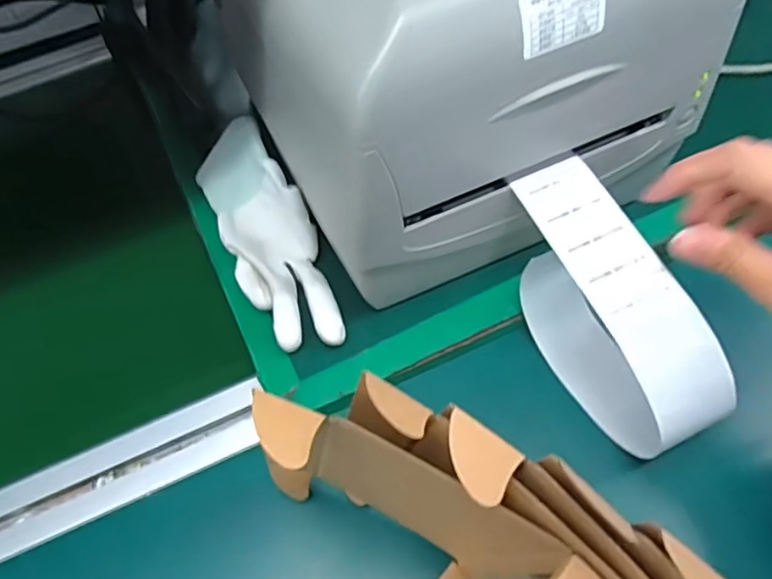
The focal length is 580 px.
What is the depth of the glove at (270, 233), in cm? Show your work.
Edge pixels: (236, 117), (329, 346)
Physical size ≈ 15.9 cm
Apparent size = sqrt((329 - 236)^2 + (346 - 117)^2) = 247 px
Distance from the camera = focal length * physical size / apparent size = 580 * 15.9 / 247 = 37.3 cm
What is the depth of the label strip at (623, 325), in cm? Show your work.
Edge pixels: (509, 182), (701, 430)
Physical size ≈ 16.3 cm
Apparent size = sqrt((701 - 509)^2 + (430 - 182)^2) = 314 px
Distance from the camera = focal length * physical size / apparent size = 580 * 16.3 / 314 = 30.1 cm
